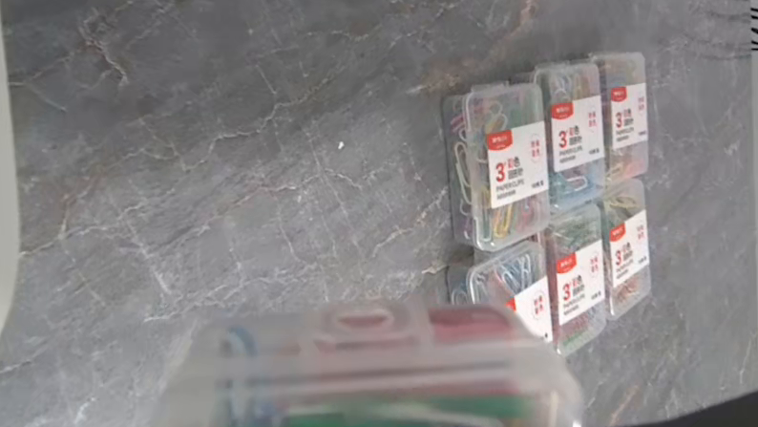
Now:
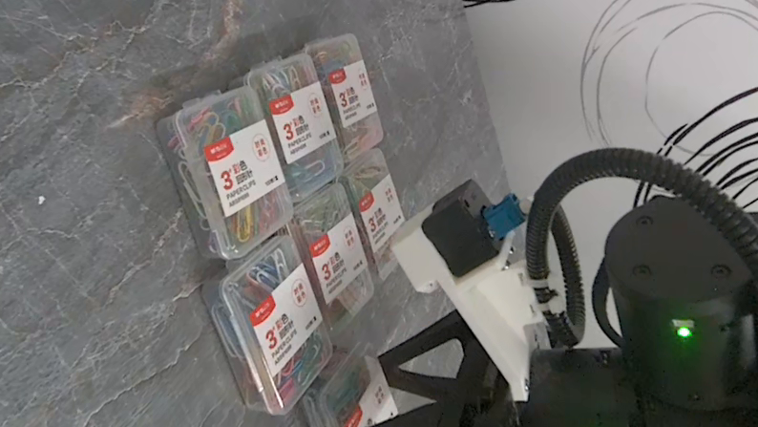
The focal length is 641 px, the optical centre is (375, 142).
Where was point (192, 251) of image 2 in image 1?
[446, 231]
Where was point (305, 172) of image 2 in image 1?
[566, 184]
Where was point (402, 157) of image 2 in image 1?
[654, 194]
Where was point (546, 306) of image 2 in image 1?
moved
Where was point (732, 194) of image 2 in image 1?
out of view
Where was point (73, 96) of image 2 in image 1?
[384, 55]
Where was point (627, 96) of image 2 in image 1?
out of view
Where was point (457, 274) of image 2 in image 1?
moved
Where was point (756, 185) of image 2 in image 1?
out of view
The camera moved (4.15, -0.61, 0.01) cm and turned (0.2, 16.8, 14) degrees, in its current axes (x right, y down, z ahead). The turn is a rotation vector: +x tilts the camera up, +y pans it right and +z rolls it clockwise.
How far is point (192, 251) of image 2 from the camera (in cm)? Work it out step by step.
Same point in image 1: (446, 231)
Lens distortion: small
With the camera's turn undone = (446, 231) rotated by (-0.2, -16.8, -14) degrees = (278, 237)
Disparity in x = 278 - 192 = 86 px
Pixels from centre = 278 - 375 = -97 px
Depth = (focal length · move right - pixels from centre · move ahead) / disparity = (641 · 4.15 - (-97) · 0.01) / 86 = (2660.15 - (-0.97)) / 86 = 2661.12 / 86 = 30.9 cm
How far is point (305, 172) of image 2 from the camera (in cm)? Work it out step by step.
Same point in image 1: (566, 184)
Lens distortion: small
With the camera's turn undone = (566, 184) rotated by (-0.2, -16.8, -14) degrees = (379, 161)
Disparity in x = 379 - 305 = 74 px
Pixels from centre = 379 - 375 = 4 px
Depth = (focal length · move right - pixels from centre · move ahead) / disparity = (641 · 4.15 - 4 · 0.01) / 74 = (2660.15 - 0.04) / 74 = 2660.11 / 74 = 35.9 cm
